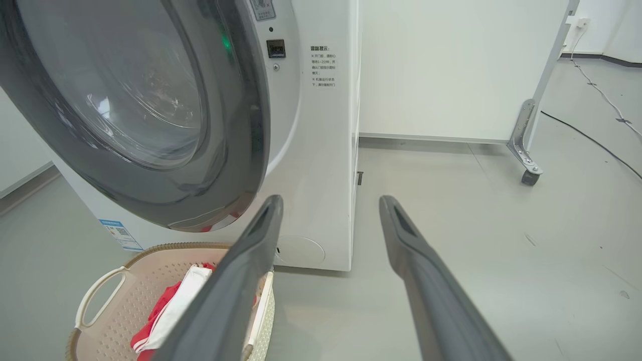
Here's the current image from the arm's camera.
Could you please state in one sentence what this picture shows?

The picture shows a gripper's two dark fingers in front of a white front-loading washing machine, with a basket of red and white fabric on the floor beside it.

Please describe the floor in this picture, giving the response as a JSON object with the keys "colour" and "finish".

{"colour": "pale grey", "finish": "smooth"}

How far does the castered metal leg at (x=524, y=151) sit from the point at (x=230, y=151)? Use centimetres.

~98.2 centimetres

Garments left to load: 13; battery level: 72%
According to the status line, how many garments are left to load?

13 garments

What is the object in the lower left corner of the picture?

A laundry basket holding fabric

